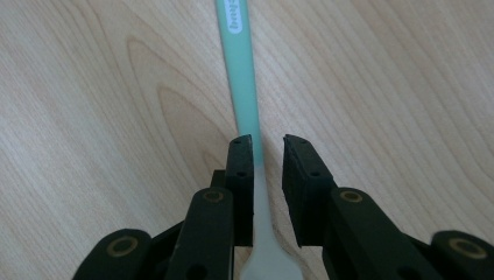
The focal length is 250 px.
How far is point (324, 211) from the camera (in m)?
0.076
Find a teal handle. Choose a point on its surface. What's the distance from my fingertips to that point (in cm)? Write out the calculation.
Where the fingertips would meet: pixel (266, 154), depth ≈ 11.2 cm
Teal handle: pixel (249, 113), depth ≈ 12.6 cm
Forward = object depth − fingertip depth = 12.6 − 11.2 = 1.4 cm
Right of the fingertips ≈ -0.7 cm
Down from the fingertips ≈ -1.9 cm
Straight-line distance = √(forward² + right² + down²) = √(1.4² + (-0.7)² + (-1.9)²) = 2.5 cm
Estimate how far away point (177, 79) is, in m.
0.127
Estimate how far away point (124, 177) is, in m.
0.125
